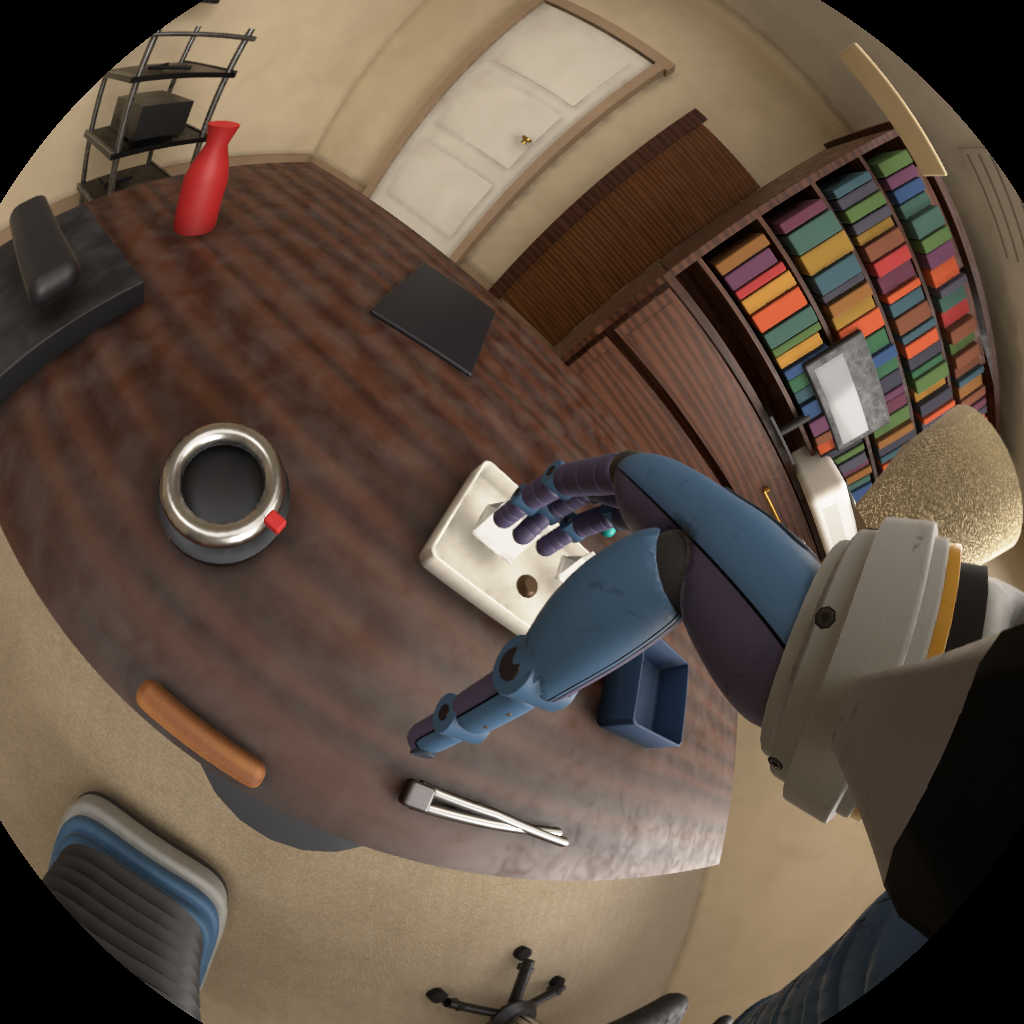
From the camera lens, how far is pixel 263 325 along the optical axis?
28.9 cm

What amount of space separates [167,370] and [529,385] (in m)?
0.52

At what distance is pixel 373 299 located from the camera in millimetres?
419

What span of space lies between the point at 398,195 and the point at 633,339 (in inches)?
79.06

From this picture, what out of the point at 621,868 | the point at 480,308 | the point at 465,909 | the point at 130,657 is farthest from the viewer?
the point at 465,909

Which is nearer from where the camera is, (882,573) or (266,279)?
(882,573)

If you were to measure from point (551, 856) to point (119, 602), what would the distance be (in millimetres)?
441

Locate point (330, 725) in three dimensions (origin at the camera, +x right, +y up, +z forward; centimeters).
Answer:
(-13.1, -15.5, 20.6)

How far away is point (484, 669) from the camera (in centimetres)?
31.2

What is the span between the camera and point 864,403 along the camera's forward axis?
1025mm

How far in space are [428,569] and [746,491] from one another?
5.998ft

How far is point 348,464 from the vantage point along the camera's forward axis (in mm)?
307

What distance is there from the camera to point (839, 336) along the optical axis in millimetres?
940

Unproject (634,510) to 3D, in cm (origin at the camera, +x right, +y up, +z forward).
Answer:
(3.8, 0.0, 10.6)

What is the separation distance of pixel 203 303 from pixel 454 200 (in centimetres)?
232.5

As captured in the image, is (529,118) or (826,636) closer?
(826,636)

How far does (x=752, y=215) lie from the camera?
2.698 feet

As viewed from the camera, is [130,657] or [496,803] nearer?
[130,657]

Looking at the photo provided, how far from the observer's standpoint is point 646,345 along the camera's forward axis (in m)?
1.32

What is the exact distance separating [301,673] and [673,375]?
1.59 meters

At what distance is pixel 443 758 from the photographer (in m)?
0.25

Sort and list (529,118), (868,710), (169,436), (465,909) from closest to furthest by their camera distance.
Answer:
(868,710) < (169,436) < (465,909) < (529,118)

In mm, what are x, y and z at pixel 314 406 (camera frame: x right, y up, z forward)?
(-192, 102, 303)
